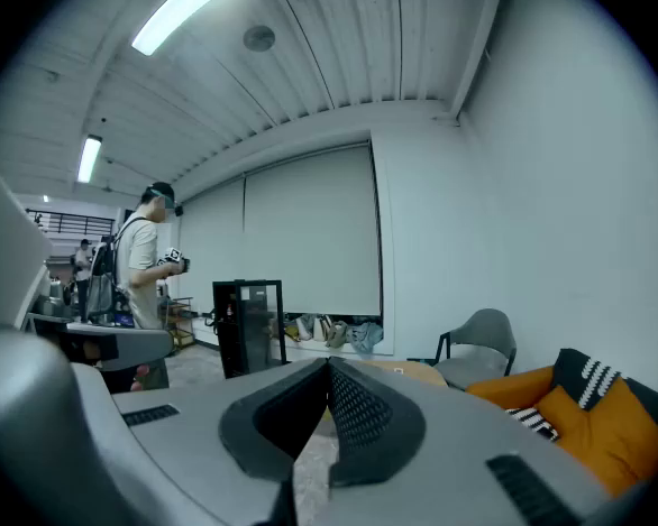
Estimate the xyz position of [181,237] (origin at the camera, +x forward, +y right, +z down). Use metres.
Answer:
(2.643, -2.806, -0.525)

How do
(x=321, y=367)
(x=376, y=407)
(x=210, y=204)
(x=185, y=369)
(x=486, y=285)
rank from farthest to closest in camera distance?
(x=210, y=204) > (x=185, y=369) > (x=486, y=285) > (x=321, y=367) > (x=376, y=407)

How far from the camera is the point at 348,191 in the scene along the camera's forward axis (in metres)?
1.855

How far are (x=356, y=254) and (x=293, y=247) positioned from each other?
73.8cm

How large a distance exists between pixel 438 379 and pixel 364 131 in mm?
2363

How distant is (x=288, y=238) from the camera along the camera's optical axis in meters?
2.004

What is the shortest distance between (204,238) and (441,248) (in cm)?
324.0

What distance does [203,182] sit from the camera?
227.7cm

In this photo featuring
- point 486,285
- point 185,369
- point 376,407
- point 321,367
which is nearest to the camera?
point 376,407

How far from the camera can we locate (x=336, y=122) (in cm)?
168.5

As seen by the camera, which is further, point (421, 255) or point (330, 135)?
point (330, 135)

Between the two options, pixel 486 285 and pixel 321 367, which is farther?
pixel 486 285

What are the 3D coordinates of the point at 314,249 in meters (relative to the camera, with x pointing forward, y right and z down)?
(1.905, -0.158, -0.152)

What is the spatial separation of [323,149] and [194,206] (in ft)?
8.193

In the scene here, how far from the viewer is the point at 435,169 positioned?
1.446 metres

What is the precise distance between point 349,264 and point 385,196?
77.4 cm

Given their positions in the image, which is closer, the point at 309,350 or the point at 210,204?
the point at 309,350

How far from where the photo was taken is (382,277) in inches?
63.19

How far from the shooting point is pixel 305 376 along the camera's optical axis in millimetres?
81

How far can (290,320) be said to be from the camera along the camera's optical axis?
1923mm

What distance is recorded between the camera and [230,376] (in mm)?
1351

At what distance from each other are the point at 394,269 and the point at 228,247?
2210 mm

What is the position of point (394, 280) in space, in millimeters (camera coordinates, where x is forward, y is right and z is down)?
(1485, 599, 161)
